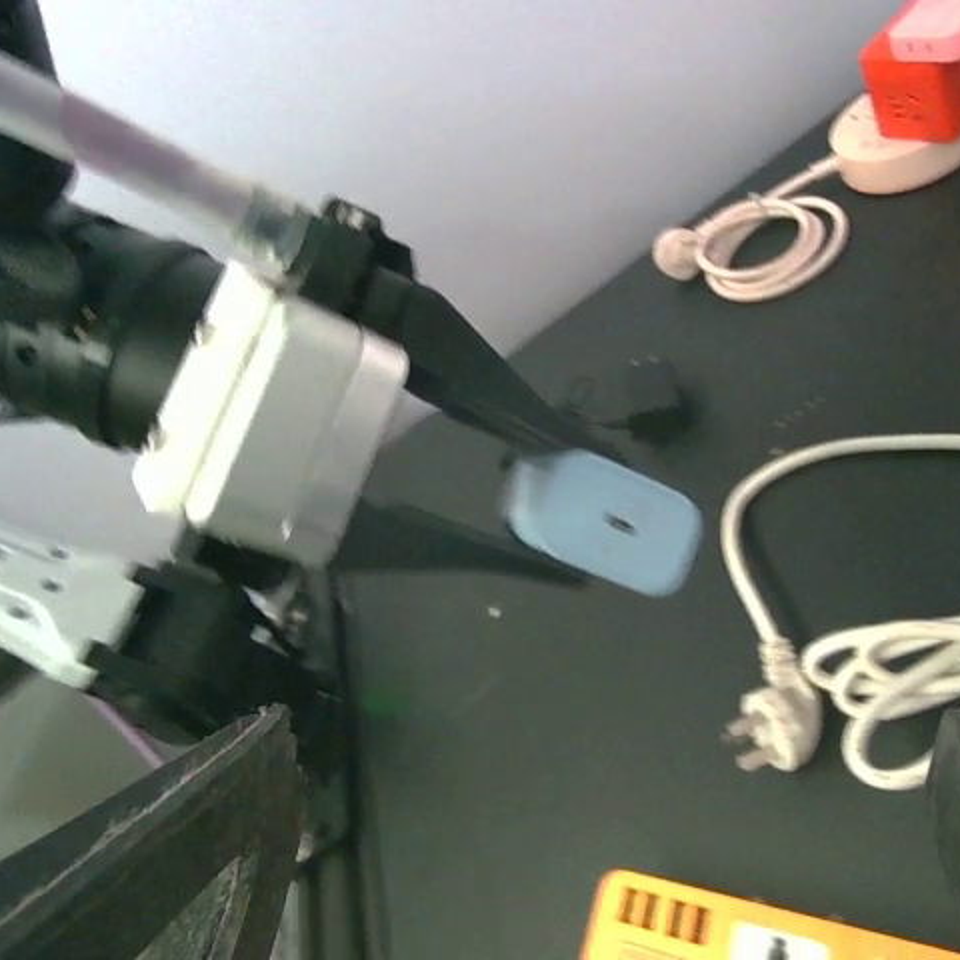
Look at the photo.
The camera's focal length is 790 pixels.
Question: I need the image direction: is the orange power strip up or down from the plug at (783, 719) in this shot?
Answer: down

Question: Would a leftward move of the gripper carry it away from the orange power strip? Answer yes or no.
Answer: yes

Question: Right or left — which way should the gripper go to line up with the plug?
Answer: right

